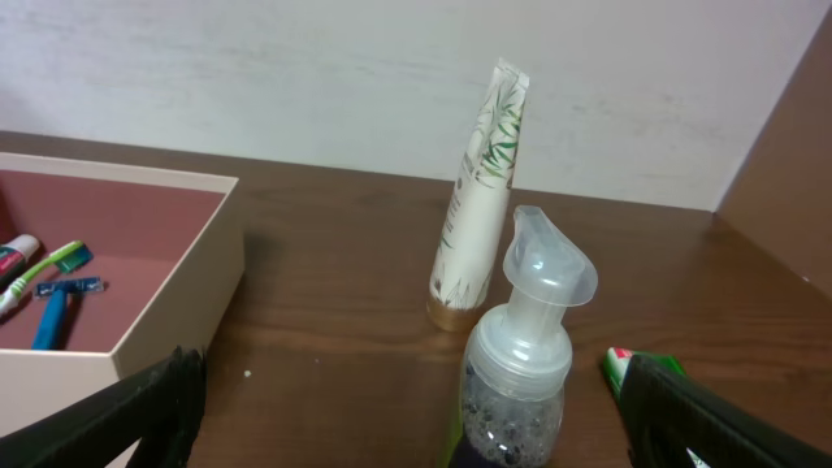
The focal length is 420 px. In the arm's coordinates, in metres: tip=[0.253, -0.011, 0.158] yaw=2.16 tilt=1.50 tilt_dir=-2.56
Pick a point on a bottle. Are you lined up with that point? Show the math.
Bottle: pixel (518, 350)
Where the gripper would land, going straight down: below the picture
Offset right in the picture ~ 0.046 m
Offset up in the picture ~ 0.057 m
Picture right, in the arm's axes = (cos(yaw), sin(yaw)) = (cos(2.16), sin(2.16)) = (-0.556, 0.831)
Picture up, in the arm's axes = (-sin(yaw), cos(yaw)) = (-0.831, -0.556)
Move = offset right * picture right + offset up * picture up = 0.046 * (-0.556, 0.831) + 0.057 * (-0.831, -0.556) = (-0.073, 0.007) m
Target = tip + move = (0.253, -0.011) + (-0.073, 0.007) = (0.180, -0.004) m
Length of the move = sqrt((-0.073)**2 + 0.007**2) = 0.073 m
Lined up (within 0.02 m)? 0.073 >= 0.02, so no
